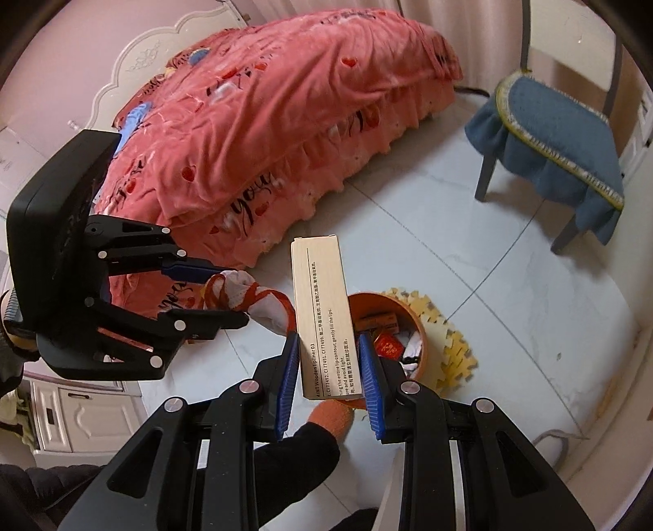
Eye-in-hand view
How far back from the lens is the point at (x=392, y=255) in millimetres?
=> Maybe 825 mm.
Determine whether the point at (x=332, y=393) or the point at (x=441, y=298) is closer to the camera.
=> The point at (x=332, y=393), I think.
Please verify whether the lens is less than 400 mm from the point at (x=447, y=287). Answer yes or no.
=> no
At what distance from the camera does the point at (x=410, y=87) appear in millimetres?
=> Approximately 663 mm.
